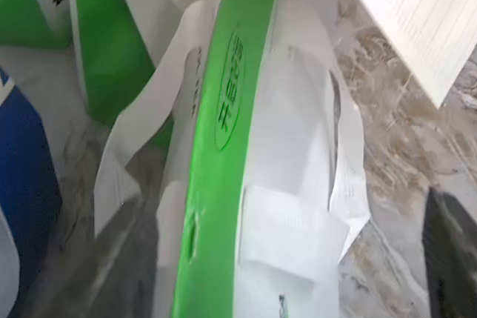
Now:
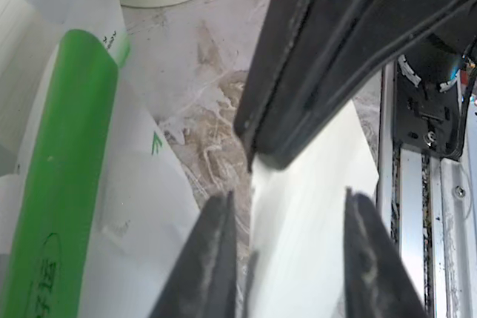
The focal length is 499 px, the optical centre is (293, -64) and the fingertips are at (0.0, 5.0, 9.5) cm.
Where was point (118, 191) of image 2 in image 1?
[285, 23]
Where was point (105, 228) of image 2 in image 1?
[275, 45]
